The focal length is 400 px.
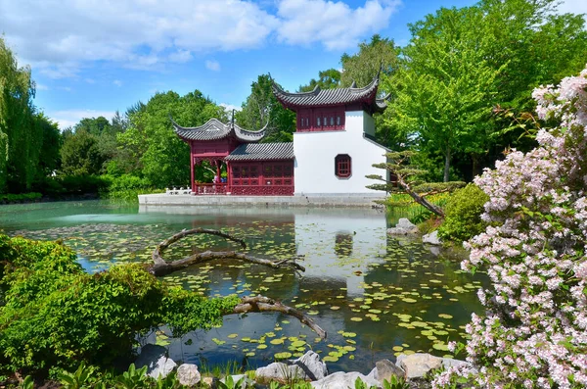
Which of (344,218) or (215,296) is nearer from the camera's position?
(215,296)

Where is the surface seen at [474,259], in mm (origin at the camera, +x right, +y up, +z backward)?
(1101, -392, -2424)

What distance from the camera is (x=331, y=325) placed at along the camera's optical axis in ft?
14.9

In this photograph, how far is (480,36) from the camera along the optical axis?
20.8 metres

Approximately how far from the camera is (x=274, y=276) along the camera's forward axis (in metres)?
6.74

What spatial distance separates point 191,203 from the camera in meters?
24.6

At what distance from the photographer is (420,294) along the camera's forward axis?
5.64 m

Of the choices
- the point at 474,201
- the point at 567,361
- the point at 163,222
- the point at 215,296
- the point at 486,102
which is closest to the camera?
the point at 567,361

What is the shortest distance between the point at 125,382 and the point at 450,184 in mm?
10727

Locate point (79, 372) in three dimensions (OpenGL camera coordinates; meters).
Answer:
(-1.38, -1.15, -2.58)

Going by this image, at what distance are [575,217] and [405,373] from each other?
171 centimetres

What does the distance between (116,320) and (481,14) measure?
24.7 metres

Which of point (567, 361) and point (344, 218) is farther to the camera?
point (344, 218)

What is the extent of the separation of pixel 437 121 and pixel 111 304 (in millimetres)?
19071

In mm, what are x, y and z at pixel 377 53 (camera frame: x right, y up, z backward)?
(7232, 12181, -34531)

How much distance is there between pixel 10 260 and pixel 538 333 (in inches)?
167

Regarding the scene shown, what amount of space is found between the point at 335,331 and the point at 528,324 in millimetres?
2371

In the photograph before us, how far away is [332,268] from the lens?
7262 mm

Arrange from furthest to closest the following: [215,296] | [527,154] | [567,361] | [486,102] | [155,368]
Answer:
1. [486,102]
2. [215,296]
3. [155,368]
4. [527,154]
5. [567,361]

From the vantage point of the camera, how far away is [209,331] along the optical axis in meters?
4.50

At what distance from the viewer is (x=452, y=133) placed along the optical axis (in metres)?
19.8

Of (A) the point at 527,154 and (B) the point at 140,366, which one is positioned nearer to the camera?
(A) the point at 527,154

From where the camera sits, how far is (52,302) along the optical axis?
115 inches
